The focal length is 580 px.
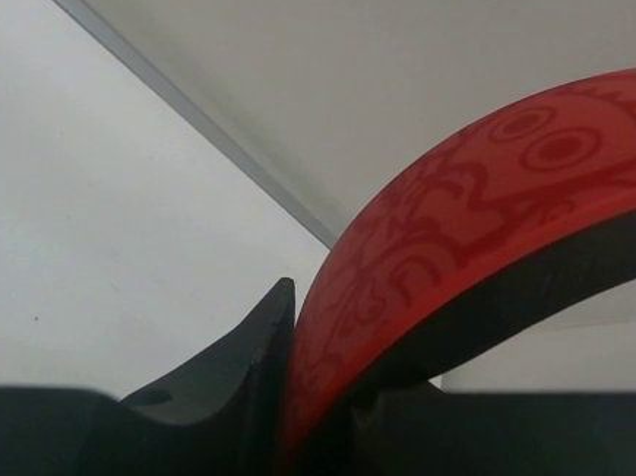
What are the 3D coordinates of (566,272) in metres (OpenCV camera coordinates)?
(0.028, 0.004, 0.064)

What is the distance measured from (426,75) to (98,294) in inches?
14.68

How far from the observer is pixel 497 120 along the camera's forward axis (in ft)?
0.268

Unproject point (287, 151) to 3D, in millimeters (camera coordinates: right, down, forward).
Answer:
(-38, -108, 710)

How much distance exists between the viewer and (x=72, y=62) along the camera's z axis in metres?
0.544

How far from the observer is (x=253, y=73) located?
2.023 ft

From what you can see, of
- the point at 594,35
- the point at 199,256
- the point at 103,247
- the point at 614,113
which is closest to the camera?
the point at 614,113

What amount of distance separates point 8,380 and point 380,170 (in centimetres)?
44.7

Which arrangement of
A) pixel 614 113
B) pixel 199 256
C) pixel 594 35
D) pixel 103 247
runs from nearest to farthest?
pixel 614 113
pixel 594 35
pixel 103 247
pixel 199 256

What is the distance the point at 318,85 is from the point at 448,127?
147mm

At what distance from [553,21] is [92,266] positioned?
45.8 cm

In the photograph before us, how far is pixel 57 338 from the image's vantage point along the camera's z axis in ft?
1.588

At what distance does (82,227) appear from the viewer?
20.50 inches

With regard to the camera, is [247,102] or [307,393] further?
[247,102]

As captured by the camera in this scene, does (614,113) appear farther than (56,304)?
No

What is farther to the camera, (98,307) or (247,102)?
(247,102)

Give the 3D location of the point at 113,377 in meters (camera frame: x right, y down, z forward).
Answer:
(-0.181, 0.124, 0.516)

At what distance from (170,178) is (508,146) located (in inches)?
22.45

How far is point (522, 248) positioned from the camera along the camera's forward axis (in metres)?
0.063

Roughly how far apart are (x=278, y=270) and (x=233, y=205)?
0.337ft

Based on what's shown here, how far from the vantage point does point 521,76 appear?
537 mm

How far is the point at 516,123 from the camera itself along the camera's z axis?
0.254ft

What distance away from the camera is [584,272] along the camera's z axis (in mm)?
64
